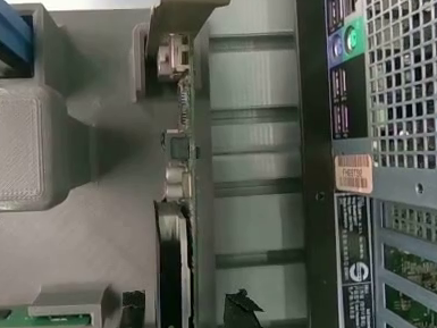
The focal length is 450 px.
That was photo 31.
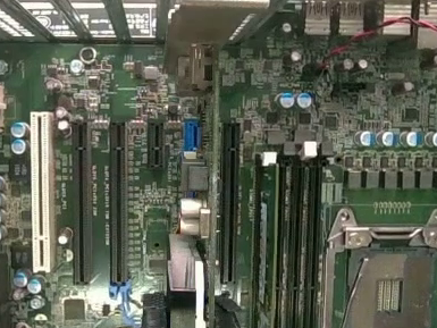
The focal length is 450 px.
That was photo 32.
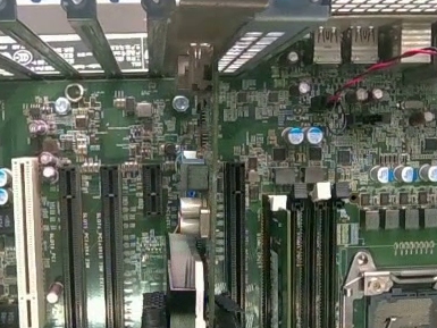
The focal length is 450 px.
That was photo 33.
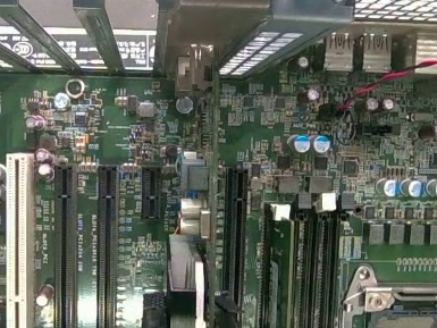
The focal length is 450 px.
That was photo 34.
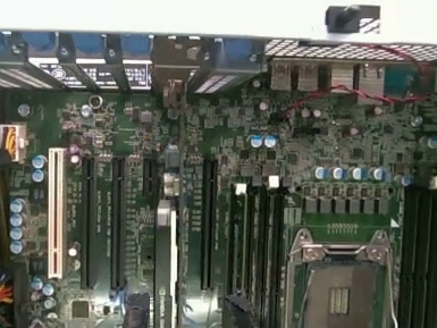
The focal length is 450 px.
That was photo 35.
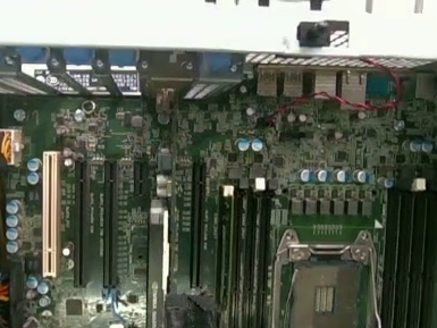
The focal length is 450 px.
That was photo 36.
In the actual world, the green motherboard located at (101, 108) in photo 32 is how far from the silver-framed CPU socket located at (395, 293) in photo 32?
20.0cm
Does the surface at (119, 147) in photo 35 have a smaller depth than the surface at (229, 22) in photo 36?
no
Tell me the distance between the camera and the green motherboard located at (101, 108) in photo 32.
24.1cm
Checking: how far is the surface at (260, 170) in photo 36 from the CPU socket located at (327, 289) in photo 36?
10.2cm
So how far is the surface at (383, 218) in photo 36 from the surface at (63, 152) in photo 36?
23.6cm
